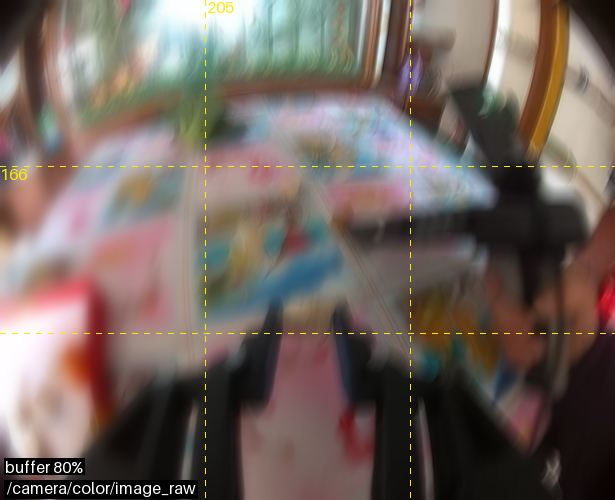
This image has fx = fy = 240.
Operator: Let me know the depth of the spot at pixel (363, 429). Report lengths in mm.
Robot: approximately 113 mm
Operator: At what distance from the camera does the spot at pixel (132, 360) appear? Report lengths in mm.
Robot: approximately 128 mm
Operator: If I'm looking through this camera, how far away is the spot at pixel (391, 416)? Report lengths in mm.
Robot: approximately 47 mm
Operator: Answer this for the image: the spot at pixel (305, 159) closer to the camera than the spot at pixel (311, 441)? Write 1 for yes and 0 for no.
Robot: 0
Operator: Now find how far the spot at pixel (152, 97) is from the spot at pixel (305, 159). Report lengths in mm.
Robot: approximately 1104 mm
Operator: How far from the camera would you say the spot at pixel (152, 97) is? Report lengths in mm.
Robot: approximately 797 mm
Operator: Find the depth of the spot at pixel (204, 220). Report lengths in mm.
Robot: approximately 224 mm
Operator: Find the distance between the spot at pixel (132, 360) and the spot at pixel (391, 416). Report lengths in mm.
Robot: approximately 176 mm
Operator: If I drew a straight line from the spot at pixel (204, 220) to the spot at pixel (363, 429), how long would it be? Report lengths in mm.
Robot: approximately 227 mm
